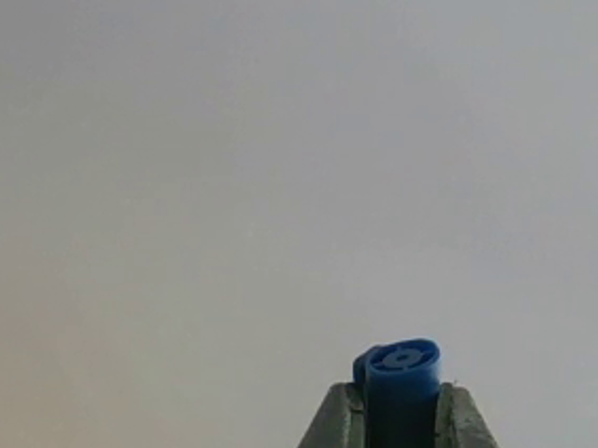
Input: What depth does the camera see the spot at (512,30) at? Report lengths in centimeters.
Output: The depth is 87 cm.
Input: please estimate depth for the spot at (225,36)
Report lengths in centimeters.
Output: Around 88 cm.
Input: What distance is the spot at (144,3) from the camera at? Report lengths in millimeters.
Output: It's about 882 mm away.
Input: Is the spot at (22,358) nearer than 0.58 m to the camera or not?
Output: No
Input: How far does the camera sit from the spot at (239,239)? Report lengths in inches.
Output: About 34 in.
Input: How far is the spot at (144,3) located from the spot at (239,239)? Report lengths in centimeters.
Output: Close to 24 cm.
